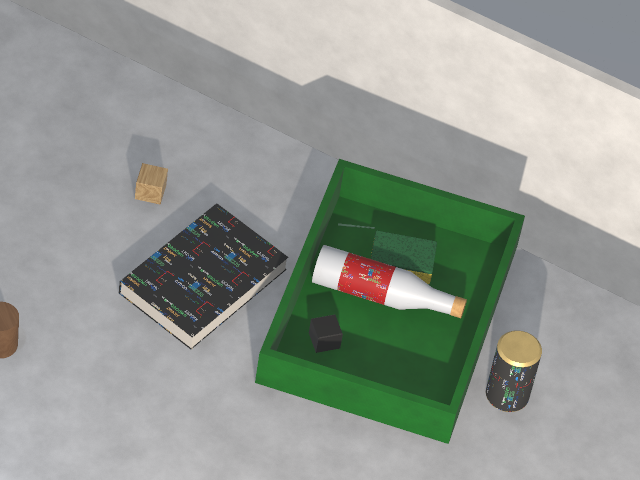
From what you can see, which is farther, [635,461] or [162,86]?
[162,86]

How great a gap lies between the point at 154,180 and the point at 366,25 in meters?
0.44

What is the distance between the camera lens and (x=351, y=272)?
14.431 ft

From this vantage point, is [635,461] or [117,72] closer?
[635,461]

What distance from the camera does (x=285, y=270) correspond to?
4461 mm

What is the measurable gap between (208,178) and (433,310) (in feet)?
1.37

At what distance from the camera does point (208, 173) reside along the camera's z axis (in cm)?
456.5

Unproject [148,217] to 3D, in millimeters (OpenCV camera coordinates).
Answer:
(-264, -35, 4498)

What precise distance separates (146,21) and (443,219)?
70.3 cm

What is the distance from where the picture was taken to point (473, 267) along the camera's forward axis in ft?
14.76

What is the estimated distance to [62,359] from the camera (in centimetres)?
431.3

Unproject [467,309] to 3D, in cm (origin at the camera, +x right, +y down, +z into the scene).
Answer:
(22.4, 10.6, 444.8)

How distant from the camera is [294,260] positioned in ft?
14.68

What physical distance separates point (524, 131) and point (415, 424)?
595 mm

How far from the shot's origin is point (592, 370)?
4404mm

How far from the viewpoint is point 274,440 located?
4.26 metres
